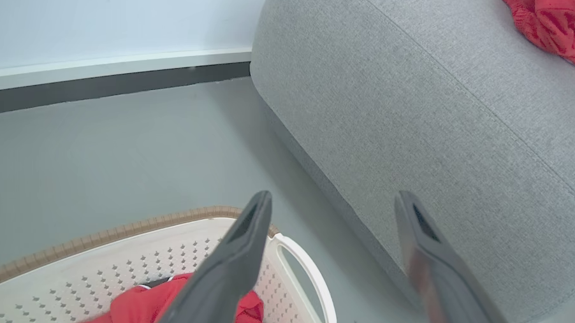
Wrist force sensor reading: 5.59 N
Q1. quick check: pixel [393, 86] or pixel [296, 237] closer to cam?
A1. Pixel [393, 86].

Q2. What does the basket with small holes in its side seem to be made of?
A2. It seems to be made of plastic.

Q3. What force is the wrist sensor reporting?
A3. The wrist sensor is reporting a force of 5.59 N.

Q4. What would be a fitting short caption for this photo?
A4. Gripper over a laundry basket beside a sofa

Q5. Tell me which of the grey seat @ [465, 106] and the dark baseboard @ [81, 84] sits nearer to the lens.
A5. The grey seat is nearer.

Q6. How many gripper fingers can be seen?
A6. Two fingers

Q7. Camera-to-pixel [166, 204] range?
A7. Pixel [166, 204] sits about 18.7 in away.

